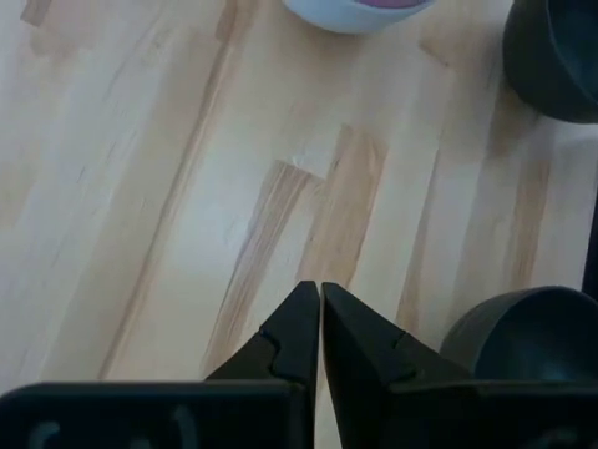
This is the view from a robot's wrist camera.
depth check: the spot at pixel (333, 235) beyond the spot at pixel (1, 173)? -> yes
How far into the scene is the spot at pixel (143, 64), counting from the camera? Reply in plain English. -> The estimated depth of the spot at pixel (143, 64) from the camera is 26.1cm.
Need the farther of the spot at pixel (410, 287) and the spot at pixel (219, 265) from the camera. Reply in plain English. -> Checking the spot at pixel (410, 287) against the spot at pixel (219, 265), the farther from the camera turns out to be the spot at pixel (410, 287).
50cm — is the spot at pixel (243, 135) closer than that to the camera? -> yes
